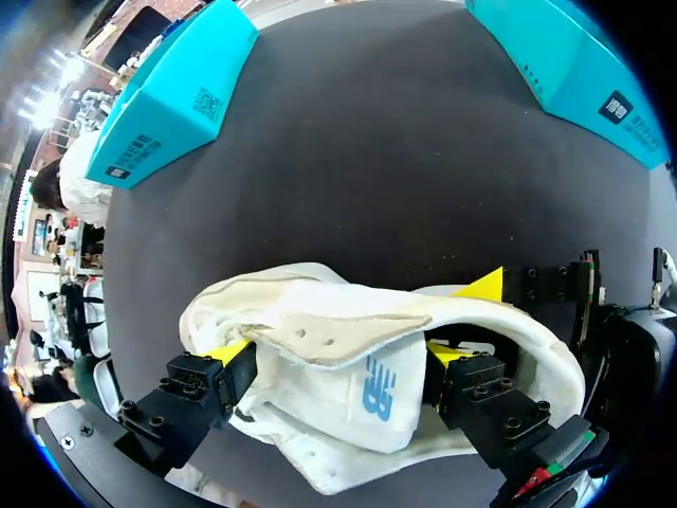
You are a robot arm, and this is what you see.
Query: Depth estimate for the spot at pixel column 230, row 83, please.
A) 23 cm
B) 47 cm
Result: A) 23 cm
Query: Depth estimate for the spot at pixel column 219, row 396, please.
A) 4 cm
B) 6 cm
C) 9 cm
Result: B) 6 cm
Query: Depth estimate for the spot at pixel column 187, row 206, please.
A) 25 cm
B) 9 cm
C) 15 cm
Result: A) 25 cm
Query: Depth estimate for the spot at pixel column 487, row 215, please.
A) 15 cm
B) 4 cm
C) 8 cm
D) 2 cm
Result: A) 15 cm
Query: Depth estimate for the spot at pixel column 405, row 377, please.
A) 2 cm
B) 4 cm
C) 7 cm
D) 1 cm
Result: C) 7 cm
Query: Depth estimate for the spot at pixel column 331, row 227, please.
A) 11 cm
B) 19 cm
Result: B) 19 cm
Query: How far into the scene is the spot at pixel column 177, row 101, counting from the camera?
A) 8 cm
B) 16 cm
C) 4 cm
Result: B) 16 cm
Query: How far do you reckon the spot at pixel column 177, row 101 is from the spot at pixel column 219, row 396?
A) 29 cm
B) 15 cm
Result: A) 29 cm
